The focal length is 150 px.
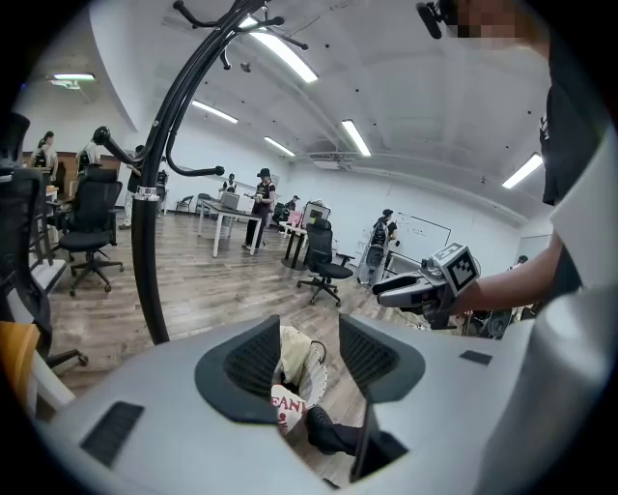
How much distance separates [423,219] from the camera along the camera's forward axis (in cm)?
265.8

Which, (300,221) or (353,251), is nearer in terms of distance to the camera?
(300,221)

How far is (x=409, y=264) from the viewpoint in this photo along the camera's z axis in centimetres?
313.4

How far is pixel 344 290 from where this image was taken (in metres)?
2.376

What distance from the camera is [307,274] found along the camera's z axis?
2.604 metres

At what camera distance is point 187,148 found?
295.7 centimetres

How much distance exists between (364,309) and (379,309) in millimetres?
331

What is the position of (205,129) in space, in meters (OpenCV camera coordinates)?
(-3.090, -3.519, 3.012)

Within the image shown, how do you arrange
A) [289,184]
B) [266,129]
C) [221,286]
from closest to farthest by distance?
1. [221,286]
2. [266,129]
3. [289,184]

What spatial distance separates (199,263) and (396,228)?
3612 mm

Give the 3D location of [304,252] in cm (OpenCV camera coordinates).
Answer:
(-14.2, 12.9, 391.5)

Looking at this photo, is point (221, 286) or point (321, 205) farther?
point (321, 205)

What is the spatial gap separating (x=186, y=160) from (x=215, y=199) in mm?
1534

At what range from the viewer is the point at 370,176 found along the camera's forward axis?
13.349 feet

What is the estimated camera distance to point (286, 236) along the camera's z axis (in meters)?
5.255

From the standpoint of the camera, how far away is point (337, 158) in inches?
162.08

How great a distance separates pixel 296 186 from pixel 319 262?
15.444ft
